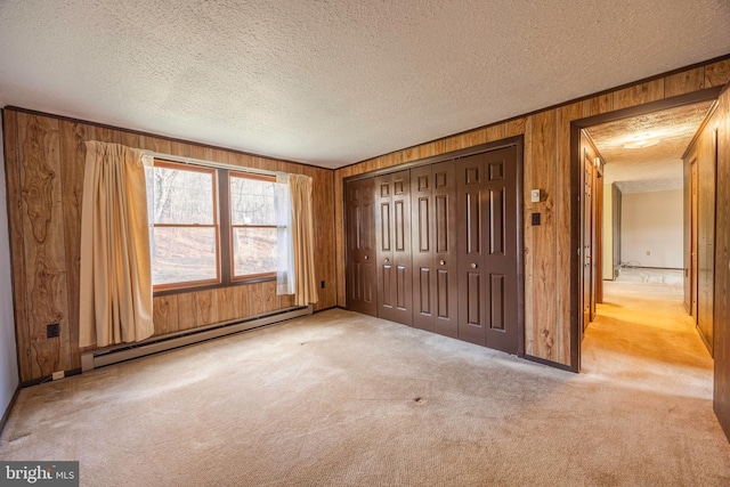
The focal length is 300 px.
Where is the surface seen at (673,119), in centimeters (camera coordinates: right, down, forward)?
(298, -120, 288)

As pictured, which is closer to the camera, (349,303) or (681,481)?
(681,481)

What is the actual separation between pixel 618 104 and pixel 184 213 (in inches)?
174

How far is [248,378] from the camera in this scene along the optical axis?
2.65m

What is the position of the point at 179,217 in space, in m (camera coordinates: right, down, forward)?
(-2.17, -0.31, 3.49)

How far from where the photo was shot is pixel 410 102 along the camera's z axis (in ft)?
8.50

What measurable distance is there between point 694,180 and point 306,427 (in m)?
5.44

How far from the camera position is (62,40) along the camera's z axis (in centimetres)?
171

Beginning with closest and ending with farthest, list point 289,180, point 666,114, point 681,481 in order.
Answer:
point 681,481 → point 666,114 → point 289,180

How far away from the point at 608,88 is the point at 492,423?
107 inches

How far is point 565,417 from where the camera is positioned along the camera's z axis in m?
1.98

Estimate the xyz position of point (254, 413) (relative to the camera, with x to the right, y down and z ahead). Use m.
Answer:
(-0.78, 1.20, 2.11)

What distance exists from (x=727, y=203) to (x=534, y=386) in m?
1.74

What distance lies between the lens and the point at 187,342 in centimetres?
343

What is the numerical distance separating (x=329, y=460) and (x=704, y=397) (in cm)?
273

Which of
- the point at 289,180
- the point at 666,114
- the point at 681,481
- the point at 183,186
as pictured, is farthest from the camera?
the point at 289,180

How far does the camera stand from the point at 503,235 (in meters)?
3.10

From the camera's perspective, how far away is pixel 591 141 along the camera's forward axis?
353cm

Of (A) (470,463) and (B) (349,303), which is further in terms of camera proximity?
(B) (349,303)

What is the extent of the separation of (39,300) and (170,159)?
1769 millimetres

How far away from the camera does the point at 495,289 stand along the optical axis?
3.18 metres

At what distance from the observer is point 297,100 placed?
2.50 m

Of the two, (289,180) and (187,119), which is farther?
(289,180)
